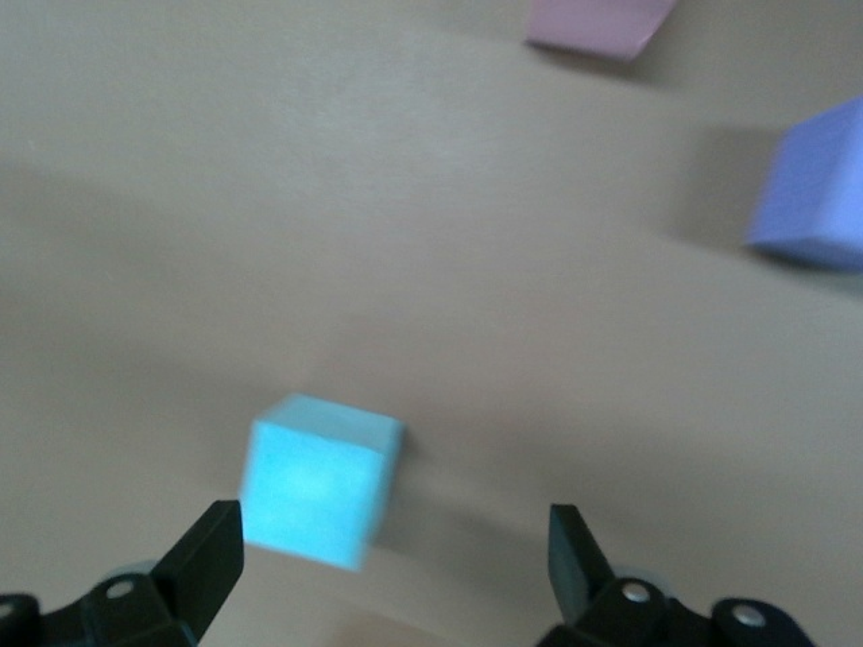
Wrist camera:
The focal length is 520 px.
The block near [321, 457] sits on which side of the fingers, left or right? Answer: left
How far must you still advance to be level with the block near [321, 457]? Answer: around 7.9 centimetres
